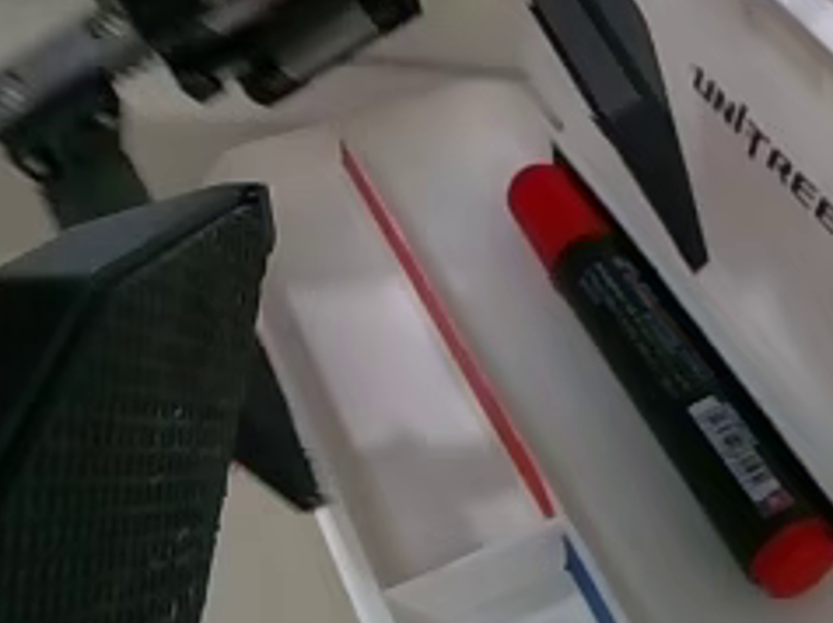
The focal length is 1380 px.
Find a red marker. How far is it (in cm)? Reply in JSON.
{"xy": [747, 481], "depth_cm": 24.9}
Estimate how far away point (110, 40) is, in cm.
21.7
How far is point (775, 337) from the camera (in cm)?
28.5
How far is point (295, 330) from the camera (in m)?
0.312
